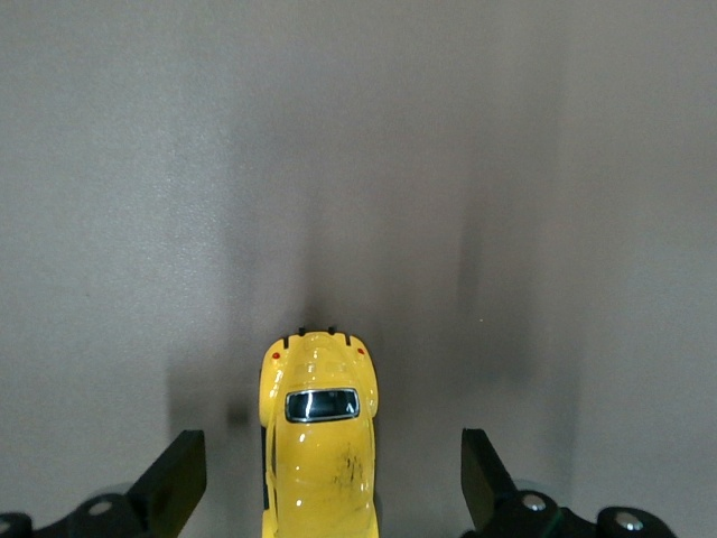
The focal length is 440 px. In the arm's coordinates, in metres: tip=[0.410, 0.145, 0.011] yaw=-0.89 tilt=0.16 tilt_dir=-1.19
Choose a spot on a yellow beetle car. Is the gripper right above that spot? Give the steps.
Yellow beetle car: at (319, 447)
Spot straight below the gripper: (334, 438)
Gap right in the image: about -0.007 m
Gap up in the image: about 0.004 m
Image right, in the arm's axes = (cos(yaw), sin(yaw)) = (cos(-0.89), sin(-0.89)) = (0.629, -0.777)
Image up, in the arm's axes = (-sin(yaw), cos(yaw)) = (0.777, 0.629)
Move = gap right * image right + gap up * image up = -0.007 * (0.629, -0.777) + 0.004 * (0.777, 0.629) = (-0.001, 0.008) m
New position = tip + move = (0.410, 0.145) + (-0.001, 0.008) = (0.409, 0.153) m
Length of the move = sqrt((-0.001)^2 + 0.008^2) = 0.008 m
Lined up (within 0.02 m)? 0.008 < 0.02, so yes
